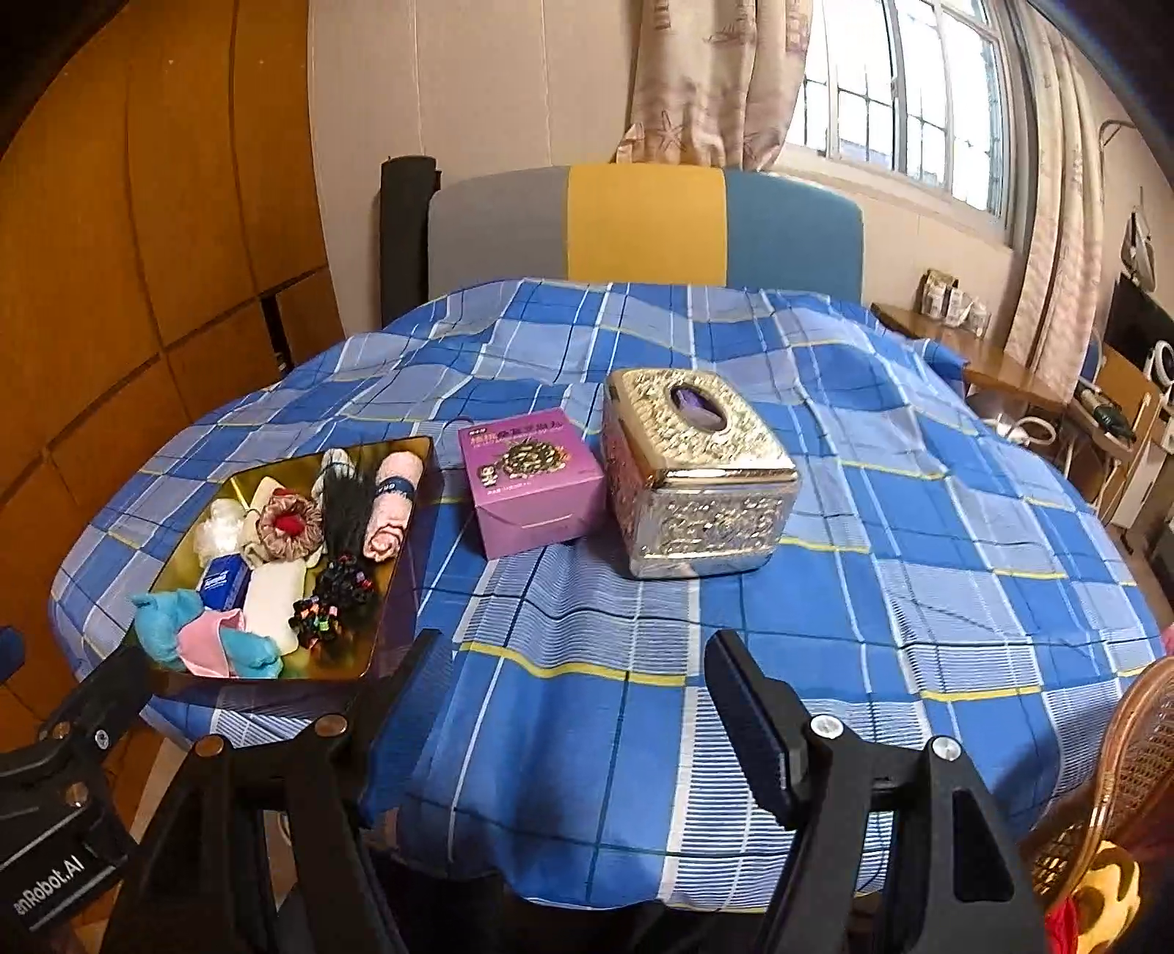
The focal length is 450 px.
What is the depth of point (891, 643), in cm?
27.6
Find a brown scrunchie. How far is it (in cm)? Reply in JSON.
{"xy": [291, 521], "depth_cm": 34.1}
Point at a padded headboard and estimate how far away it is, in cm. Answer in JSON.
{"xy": [580, 223], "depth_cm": 91.9}
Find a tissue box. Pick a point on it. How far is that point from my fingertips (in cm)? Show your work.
Where the fingertips would meet: pixel (580, 636), depth ≈ 12.9 cm
Tissue box: pixel (536, 481), depth ≈ 34.0 cm
Forward = object depth - fingertip depth = 34.0 - 12.9 = 21.1 cm
Right of the fingertips ≈ -3.2 cm
Down from the fingertips ≈ -5.9 cm
Total distance = √(forward² + right² + down²) = √(21.1² + (-3.2)² + (-5.9)²) = 22.1 cm
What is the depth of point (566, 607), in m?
0.325
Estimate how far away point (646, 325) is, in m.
0.764
